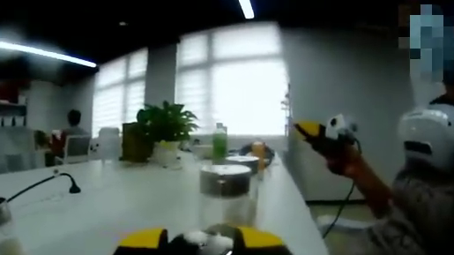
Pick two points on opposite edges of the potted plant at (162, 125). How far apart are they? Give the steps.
Actual size ≈ 28.9 cm
Edge pixels: (143, 108), (179, 141)
Size in the image = √((179 − 143)² + (141 − 108)²) = 49 px
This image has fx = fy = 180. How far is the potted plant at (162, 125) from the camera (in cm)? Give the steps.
Distance = focal length × actual size / size in the image = 180 × 28.9 / 49 = 106.2 cm
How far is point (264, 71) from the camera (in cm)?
231.5
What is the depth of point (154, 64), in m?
3.065
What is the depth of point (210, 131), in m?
2.697
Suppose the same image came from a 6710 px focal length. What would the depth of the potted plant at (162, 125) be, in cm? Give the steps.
Distance = focal length × actual size / size in the image = 6710 × 28.9 / 49 = 3957.5 cm
